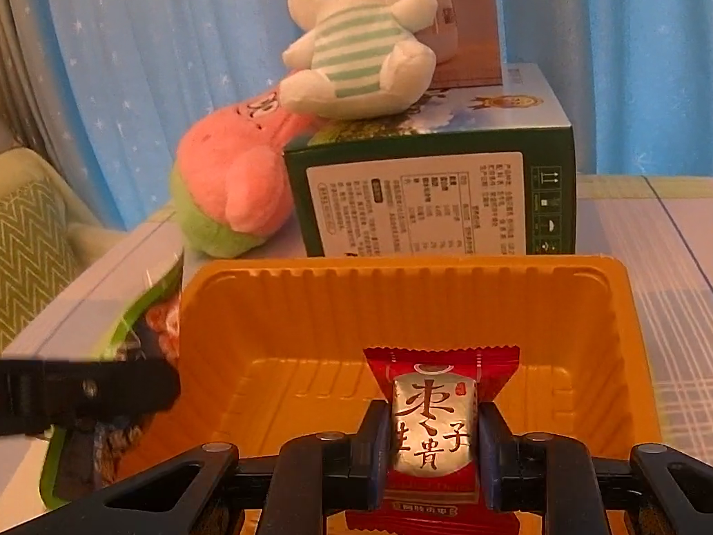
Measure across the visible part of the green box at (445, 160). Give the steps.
True size ≈ 20.2 cm
Edges: (286, 164), (574, 158)
Apparent size = √((574 − 286)² + (164 − 158)²) = 288 px
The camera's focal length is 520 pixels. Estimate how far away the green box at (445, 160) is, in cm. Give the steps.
Distance from the camera = focal length × true size / apparent size = 520 × 20.2 / 288 = 36.5 cm
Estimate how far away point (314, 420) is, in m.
0.302
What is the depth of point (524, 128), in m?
0.326
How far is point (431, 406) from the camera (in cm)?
13.2
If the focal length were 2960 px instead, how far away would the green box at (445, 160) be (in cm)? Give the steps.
Distance from the camera = focal length × true size / apparent size = 2960 × 20.2 / 288 = 207.6 cm
